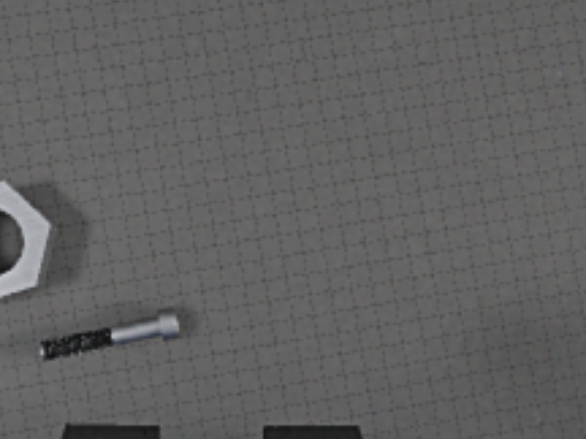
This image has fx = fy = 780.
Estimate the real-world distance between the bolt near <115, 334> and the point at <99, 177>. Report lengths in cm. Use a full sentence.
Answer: The 3D distance between the bolt near <115, 334> and the point at <99, 177> comes to 6.0 cm.
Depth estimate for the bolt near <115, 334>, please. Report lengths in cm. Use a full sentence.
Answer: The camera sees the bolt near <115, 334> at a depth of 27.5 cm.
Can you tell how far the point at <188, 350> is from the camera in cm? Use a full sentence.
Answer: From the lens, the point at <188, 350> is about 28.9 cm away.
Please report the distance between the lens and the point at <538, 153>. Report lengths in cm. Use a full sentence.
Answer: The camera sees the point at <538, 153> at a depth of 32.1 cm.
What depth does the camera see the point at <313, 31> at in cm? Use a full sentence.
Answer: In camera coordinates, the point at <313, 31> has a depth of 30.8 cm.
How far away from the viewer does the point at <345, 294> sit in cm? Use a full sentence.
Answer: Relative to the camera, the point at <345, 294> sits at a depth of 30.3 cm.
